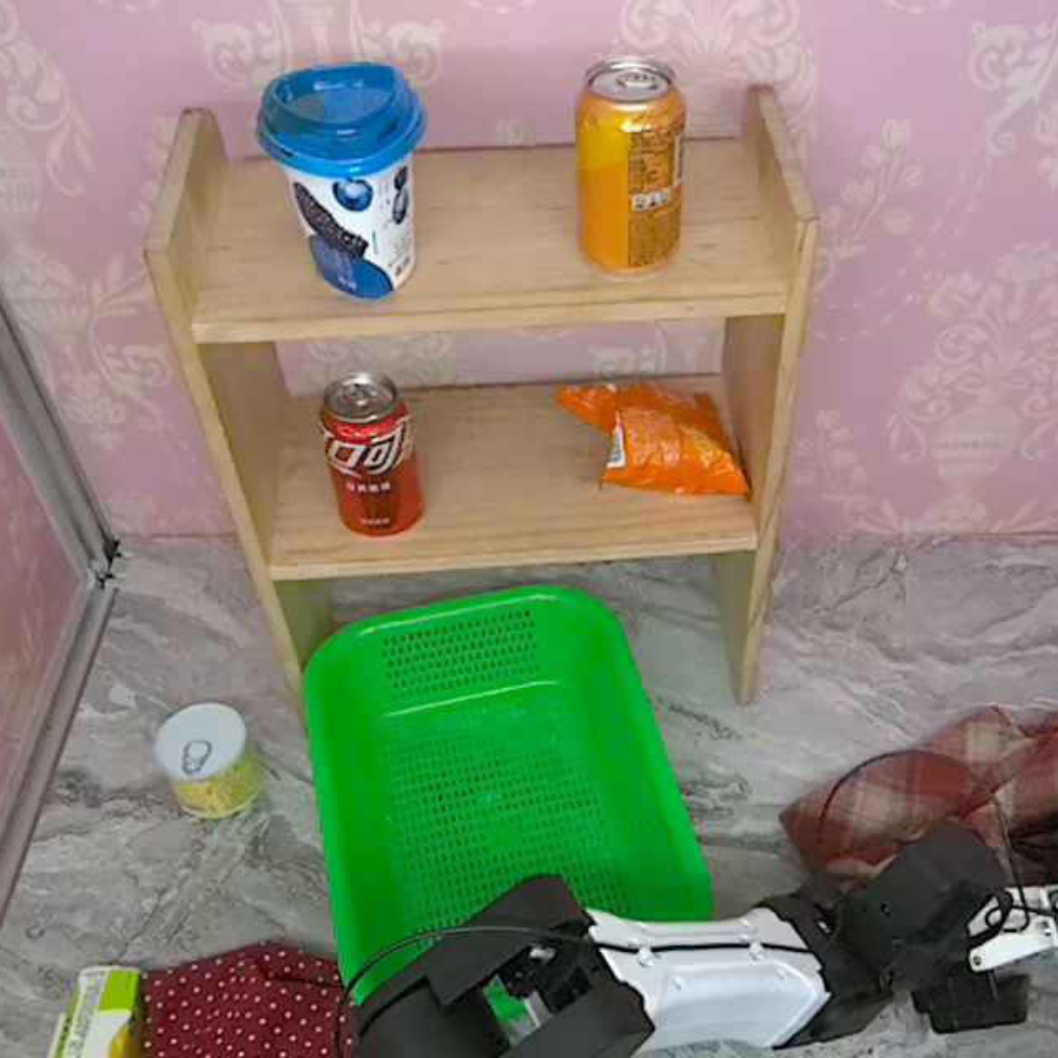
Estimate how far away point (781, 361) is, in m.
0.813
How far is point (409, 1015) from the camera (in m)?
0.562
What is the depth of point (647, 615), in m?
1.175
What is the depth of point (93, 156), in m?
0.950
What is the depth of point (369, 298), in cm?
76.2
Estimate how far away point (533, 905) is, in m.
0.572
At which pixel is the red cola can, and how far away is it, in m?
(367, 425), 0.862 m
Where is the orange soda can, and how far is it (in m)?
(633, 114), 0.703 m
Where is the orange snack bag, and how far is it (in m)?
(662, 438), 0.919 m
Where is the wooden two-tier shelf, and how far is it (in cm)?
(422, 362), 109.8 cm
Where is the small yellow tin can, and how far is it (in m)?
(209, 759), 1.003 m
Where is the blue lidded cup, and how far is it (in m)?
(344, 138), 0.690 m
